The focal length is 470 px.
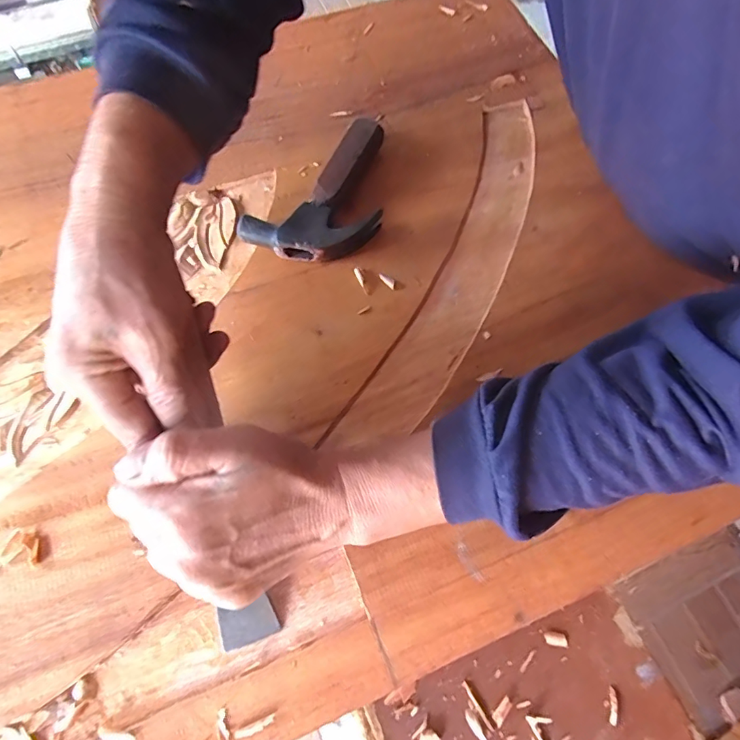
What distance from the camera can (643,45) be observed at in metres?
0.256

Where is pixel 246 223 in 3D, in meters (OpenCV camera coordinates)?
(-0.099, -0.117, 0.373)

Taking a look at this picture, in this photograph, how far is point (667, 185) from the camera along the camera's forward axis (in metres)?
0.323

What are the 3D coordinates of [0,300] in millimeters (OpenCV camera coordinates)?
(-286, -54, 362)

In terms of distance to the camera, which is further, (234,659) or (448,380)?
(448,380)

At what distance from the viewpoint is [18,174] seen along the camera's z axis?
1.347ft

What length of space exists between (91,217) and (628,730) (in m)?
0.441

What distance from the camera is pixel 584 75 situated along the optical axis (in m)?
0.324

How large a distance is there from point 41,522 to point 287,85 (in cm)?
43.2

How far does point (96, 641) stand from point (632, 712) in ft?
1.132

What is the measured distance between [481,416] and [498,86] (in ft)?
1.188

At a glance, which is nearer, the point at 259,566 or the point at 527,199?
the point at 259,566

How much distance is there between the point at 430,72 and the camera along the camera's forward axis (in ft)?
1.540

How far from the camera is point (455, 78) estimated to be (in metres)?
0.468

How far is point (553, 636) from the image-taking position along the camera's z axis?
1.054 feet

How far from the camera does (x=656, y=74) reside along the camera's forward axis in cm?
26.1

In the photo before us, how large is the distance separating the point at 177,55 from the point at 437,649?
373mm

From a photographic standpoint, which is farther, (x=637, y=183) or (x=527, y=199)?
(x=527, y=199)

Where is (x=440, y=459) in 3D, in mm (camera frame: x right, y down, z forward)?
(42, 53, 276)

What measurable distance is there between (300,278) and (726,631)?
136.6 centimetres

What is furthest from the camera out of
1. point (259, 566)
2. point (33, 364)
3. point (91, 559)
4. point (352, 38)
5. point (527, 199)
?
point (352, 38)

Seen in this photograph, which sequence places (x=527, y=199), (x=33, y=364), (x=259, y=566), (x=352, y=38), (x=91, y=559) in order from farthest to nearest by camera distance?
(x=352, y=38) → (x=527, y=199) → (x=33, y=364) → (x=91, y=559) → (x=259, y=566)

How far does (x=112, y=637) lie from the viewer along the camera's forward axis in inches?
11.28
